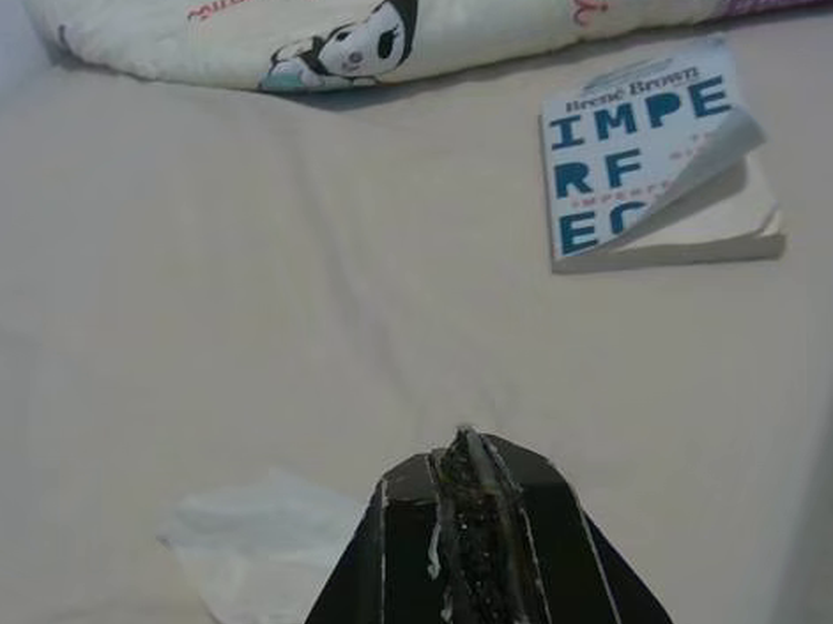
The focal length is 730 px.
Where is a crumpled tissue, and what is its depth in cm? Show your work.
Pixel: (259, 543)
Edges: (209, 614), (288, 474)
Size in pixels = √((288 - 209)² + (614 - 474)²) = 161 px
Real size ≈ 8.6 cm
Depth = focal length × real size / size in pixels = 730 × 8.6 / 161 = 39.0 cm
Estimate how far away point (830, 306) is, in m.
0.43
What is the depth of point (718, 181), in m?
0.48
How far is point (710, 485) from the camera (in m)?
0.37
